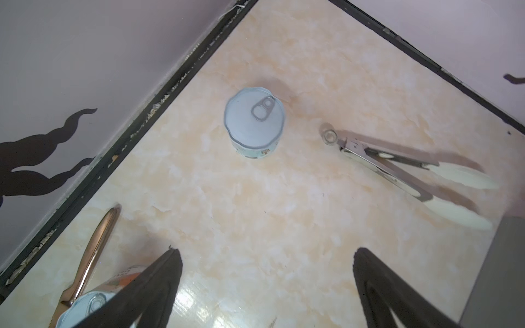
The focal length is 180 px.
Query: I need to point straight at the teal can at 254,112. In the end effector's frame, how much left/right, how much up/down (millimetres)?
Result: Left: 10 mm / up: 33 mm
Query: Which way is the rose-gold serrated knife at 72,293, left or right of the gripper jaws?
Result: Left
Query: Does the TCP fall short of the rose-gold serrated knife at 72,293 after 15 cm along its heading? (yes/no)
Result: No
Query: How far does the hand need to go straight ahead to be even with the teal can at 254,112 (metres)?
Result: 0.158 m
